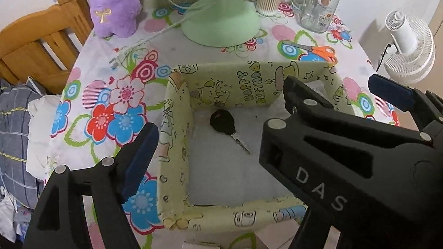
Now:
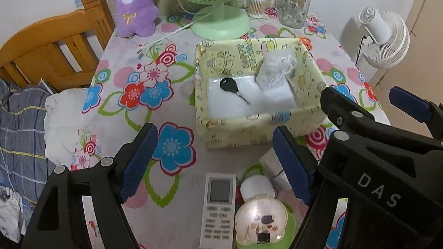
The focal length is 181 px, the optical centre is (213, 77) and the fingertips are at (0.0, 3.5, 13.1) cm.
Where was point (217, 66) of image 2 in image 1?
[206, 97]
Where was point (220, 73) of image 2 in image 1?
[211, 106]
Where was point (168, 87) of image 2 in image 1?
[142, 115]
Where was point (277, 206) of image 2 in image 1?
out of view
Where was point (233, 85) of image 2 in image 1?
[228, 124]
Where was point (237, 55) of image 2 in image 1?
[235, 86]
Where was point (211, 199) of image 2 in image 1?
out of view
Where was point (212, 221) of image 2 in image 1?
out of view
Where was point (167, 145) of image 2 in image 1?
[136, 199]
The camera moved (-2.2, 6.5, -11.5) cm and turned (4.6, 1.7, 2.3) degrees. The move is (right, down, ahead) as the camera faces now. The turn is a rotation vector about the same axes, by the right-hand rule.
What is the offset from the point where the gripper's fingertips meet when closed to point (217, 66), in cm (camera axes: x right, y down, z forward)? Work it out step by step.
In image 1: (206, 97)
Lens distortion: small
Without the rotation = (206, 97) rotated by (-4.6, -1.7, -2.3) degrees = (202, 112)
Disparity in y = 112 - 66 = 46 px
Pixels from centre = 112 - 77 = 35 px
Depth = (focal length * move down - pixels from centre * move ahead) / disparity = (181 * 6.5 - 35 * (-11.5)) / 46 = (1176.5 - (-402.5)) / 46 = 1579 / 46 = 34.3 cm
Right of the camera = (x - centre x) * depth / focal length = (217 - 213) * 34.3 / 181 = 0.8 cm
Down from the camera = (y - centre y) * depth / focal length = (66 - 77) * 34.3 / 181 = -2.1 cm
From the fingertips = (right, down, depth) - fingertips = (0.8, -2.1, 34.3) - (0.0, 3.5, 13.1) = (0.8, -5.6, 21.2) cm
Between the fingers? no
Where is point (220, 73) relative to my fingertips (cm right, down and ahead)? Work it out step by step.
In image 1: (211, 106)
Lens distortion: small
Without the rotation = (211, 106) rotated by (-4.6, -1.7, -2.3) degrees = (207, 121)
Disparity in y = 121 - 73 = 48 px
Pixels from centre = 121 - 77 = 44 px
Depth = (focal length * move down - pixels from centre * move ahead) / disparity = (181 * 6.5 - 44 * (-11.5)) / 48 = (1176.5 - (-506)) / 48 = 1682.5 / 48 = 35.1 cm
Right of the camera = (x - centre x) * depth / focal length = (220 - 213) * 35.1 / 181 = 1.4 cm
Down from the camera = (y - centre y) * depth / focal length = (73 - 77) * 35.1 / 181 = -0.8 cm
From the fingertips = (right, down, depth) - fingertips = (1.4, -0.8, 35.1) - (0.0, 3.5, 13.1) = (1.4, -4.3, 22.0) cm
Between the fingers? no
